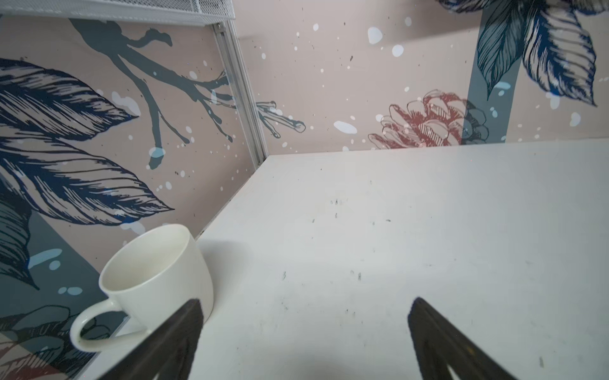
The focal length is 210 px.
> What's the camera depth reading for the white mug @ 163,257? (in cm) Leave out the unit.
25.4
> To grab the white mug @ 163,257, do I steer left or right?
left
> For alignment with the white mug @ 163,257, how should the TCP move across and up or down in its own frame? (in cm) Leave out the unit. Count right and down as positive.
(-16.5, 9.8)
